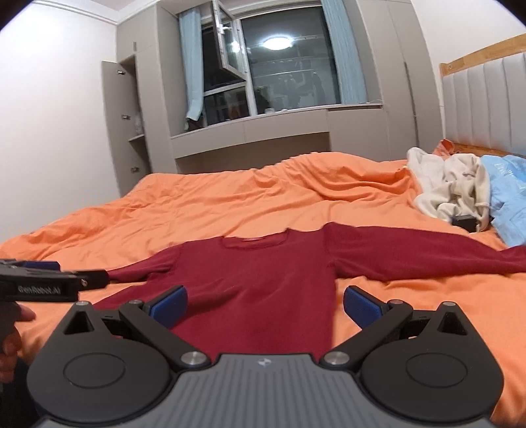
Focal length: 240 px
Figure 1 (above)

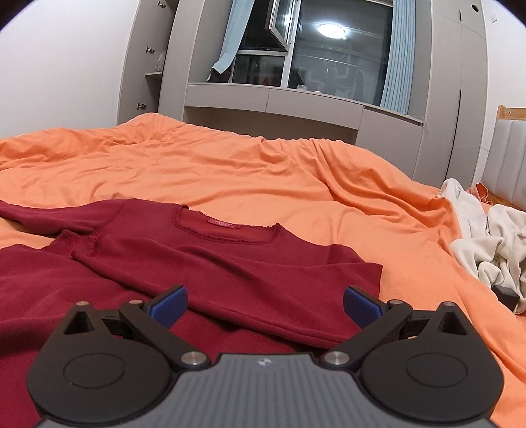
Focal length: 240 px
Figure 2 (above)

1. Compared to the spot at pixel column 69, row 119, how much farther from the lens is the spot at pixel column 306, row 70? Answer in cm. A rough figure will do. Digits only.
92
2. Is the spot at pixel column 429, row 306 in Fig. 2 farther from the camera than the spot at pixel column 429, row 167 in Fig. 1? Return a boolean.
False
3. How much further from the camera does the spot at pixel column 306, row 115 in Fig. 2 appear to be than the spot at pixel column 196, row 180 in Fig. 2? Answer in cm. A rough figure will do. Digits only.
94
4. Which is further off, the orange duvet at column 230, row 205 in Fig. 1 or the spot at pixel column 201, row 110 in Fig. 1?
spot at pixel column 201, row 110 in Fig. 1
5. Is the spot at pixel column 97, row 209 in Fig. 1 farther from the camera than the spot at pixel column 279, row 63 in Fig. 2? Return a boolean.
False
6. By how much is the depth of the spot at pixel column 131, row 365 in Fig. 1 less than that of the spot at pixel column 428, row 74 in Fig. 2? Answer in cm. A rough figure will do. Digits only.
119
